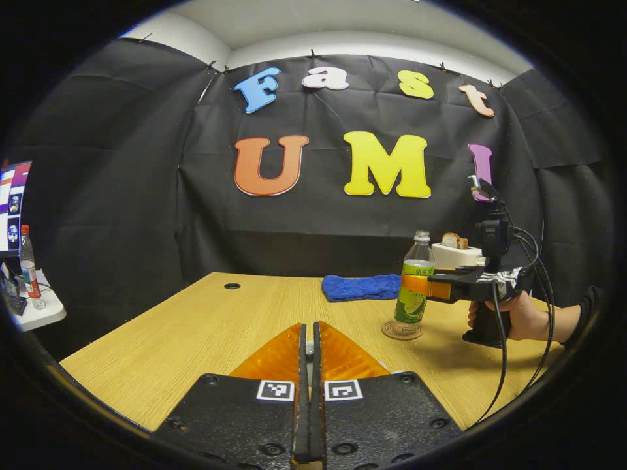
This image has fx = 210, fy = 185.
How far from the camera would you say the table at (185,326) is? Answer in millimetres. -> 308 millimetres.
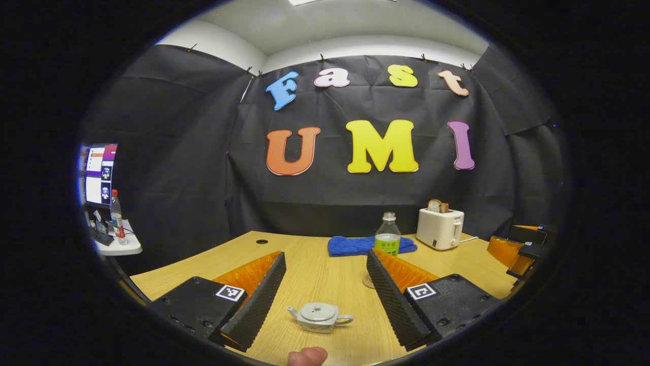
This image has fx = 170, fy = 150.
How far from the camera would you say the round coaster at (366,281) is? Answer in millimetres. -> 322 millimetres.
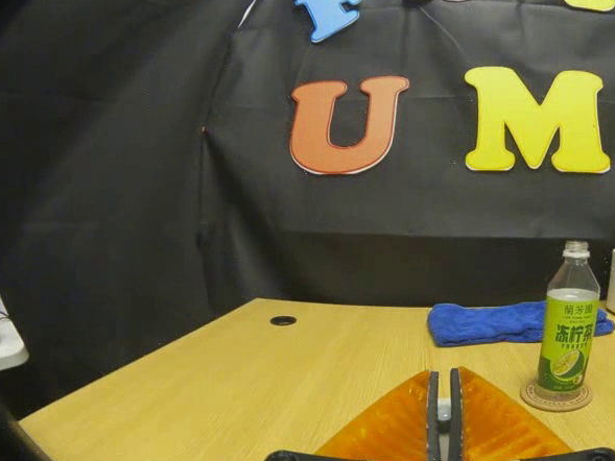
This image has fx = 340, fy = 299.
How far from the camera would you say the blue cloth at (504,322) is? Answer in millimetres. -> 453 millimetres.
